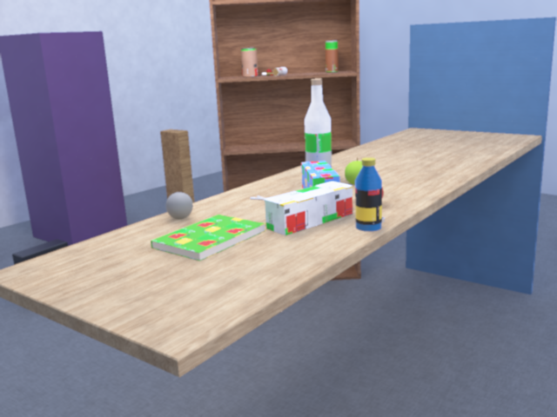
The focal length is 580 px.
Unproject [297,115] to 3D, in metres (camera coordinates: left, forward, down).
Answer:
(-0.085, 2.628, -0.426)

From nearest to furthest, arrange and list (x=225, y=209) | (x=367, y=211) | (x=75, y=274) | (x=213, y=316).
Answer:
1. (x=213, y=316)
2. (x=75, y=274)
3. (x=367, y=211)
4. (x=225, y=209)

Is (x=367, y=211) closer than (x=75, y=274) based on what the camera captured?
No

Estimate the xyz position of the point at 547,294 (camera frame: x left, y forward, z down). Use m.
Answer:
(-1.146, 2.455, 0.369)

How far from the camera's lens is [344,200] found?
1.38 metres

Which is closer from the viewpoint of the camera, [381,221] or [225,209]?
[381,221]

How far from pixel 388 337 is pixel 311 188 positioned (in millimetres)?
1016

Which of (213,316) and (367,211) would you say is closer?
(213,316)

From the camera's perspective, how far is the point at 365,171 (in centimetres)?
125.3

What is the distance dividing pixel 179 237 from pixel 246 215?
0.24 meters

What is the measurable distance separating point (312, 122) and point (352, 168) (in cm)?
17.8

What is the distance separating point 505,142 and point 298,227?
1242 millimetres

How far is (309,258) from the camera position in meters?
1.14

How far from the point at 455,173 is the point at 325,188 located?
57.3 centimetres

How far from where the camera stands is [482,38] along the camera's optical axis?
231.4 centimetres

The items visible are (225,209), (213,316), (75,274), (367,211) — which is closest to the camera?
(213,316)

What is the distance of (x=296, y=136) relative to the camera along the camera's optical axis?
2657 millimetres

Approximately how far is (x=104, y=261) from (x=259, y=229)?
34.1 cm

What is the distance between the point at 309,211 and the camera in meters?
1.31

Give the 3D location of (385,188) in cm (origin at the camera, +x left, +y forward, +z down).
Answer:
(-29.9, 161.6, -5.5)

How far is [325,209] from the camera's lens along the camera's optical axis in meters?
1.34

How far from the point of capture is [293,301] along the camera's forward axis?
1014 mm

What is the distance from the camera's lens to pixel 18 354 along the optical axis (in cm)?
217.9
